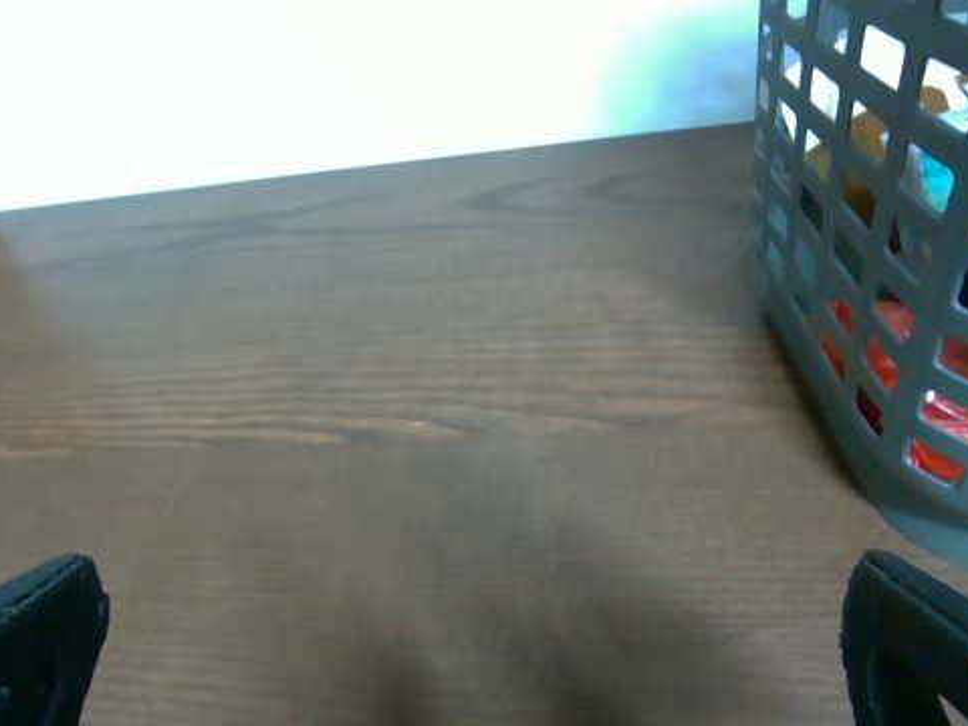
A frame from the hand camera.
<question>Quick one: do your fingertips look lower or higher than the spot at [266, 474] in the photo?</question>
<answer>The fingertips are lower in the photo.</answer>
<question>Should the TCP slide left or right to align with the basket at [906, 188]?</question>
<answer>right</answer>
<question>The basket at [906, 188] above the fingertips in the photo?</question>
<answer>Yes.</answer>
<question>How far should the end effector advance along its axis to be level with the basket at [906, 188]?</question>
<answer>Estimated 4.9 in.</answer>
